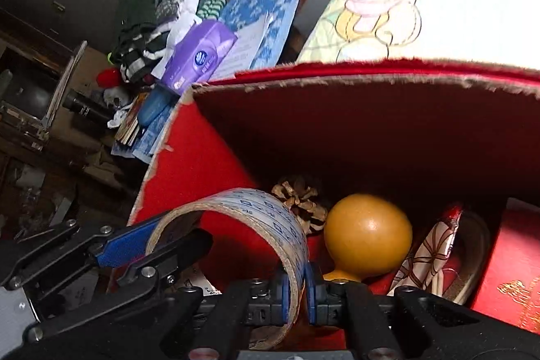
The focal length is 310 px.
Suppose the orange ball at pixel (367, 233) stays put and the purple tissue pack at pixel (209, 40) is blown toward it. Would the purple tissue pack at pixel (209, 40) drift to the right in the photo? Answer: Yes.
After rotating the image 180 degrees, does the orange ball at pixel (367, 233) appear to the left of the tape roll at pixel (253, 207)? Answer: Yes.
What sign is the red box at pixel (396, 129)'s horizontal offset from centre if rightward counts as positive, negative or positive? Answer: Positive.
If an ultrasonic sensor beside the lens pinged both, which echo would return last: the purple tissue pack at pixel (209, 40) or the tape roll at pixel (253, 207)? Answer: The purple tissue pack.
